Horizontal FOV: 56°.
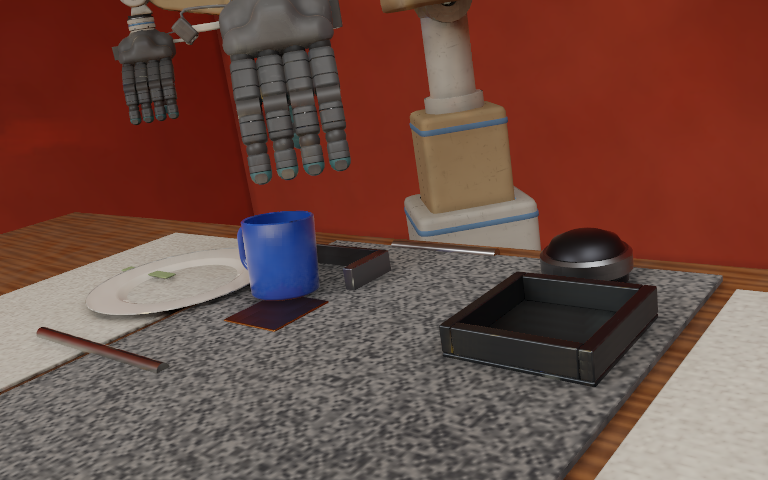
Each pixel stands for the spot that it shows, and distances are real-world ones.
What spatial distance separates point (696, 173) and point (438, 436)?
2529mm

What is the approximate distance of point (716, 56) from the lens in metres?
2.594

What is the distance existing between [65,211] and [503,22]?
7.480 ft

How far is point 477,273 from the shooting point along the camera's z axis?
882 mm

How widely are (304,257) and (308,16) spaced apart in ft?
0.915

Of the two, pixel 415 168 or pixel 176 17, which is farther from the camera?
pixel 176 17

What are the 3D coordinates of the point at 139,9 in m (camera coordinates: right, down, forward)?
(-0.553, -0.522, 1.638)

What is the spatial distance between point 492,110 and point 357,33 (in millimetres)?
2249

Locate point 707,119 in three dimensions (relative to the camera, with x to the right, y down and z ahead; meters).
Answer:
(1.197, -0.446, 2.679)

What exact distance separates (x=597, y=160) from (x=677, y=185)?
0.334m

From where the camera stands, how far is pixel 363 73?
142.69 inches

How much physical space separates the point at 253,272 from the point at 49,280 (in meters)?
0.458

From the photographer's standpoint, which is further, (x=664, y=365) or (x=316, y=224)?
(x=316, y=224)

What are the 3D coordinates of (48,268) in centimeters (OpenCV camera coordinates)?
(-57.7, 4.9, 124.4)

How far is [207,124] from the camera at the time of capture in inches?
165.21

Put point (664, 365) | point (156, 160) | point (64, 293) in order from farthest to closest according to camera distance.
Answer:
point (156, 160), point (64, 293), point (664, 365)

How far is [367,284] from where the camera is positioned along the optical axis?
902mm

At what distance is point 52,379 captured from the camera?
761 mm

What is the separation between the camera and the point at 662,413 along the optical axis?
538 mm

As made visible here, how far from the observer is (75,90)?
11.733 feet

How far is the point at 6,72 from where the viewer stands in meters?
3.320

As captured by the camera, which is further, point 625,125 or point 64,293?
point 625,125

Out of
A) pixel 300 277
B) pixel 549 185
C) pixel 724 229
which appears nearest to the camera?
pixel 300 277
